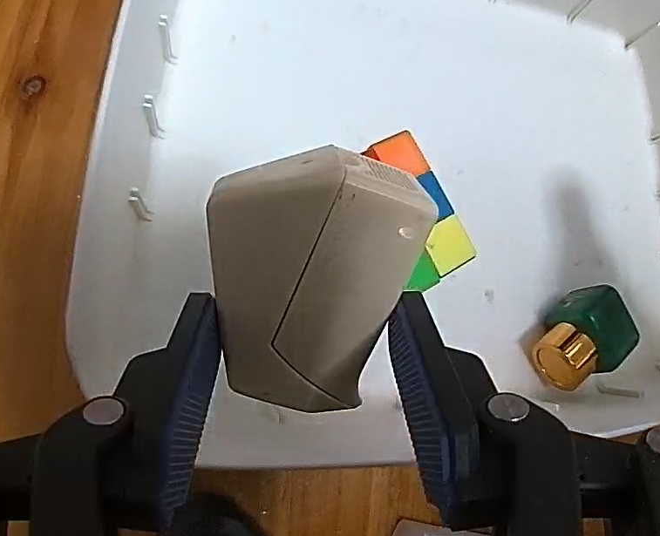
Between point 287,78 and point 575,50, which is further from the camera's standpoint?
point 575,50

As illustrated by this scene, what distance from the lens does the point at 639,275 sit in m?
0.276

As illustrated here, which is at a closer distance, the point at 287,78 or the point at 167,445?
the point at 167,445

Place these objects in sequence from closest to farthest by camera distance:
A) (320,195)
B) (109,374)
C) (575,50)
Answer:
(320,195) < (109,374) < (575,50)

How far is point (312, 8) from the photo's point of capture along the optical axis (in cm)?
24.5

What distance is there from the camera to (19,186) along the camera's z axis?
0.667 feet

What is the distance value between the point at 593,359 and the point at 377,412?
0.102 metres

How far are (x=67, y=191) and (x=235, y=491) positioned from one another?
147 millimetres

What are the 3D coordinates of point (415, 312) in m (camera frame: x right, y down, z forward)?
(0.017, 0.009, 0.108)

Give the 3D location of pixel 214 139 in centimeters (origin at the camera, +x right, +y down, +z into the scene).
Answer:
(-5.1, -5.6, 22.6)

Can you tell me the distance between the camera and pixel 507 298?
25.2 cm

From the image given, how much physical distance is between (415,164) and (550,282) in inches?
4.65

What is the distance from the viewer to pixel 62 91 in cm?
21.2

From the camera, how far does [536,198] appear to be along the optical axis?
0.264 m

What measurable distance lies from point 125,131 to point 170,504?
0.422 feet

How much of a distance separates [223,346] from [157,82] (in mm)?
141

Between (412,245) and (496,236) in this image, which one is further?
(496,236)

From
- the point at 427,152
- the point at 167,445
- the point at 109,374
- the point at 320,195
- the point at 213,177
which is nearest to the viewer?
the point at 167,445

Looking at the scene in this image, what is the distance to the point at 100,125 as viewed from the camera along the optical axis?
130 millimetres

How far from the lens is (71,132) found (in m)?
0.212

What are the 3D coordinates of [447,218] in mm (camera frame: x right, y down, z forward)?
(42, -17, 188)

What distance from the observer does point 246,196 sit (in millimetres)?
101
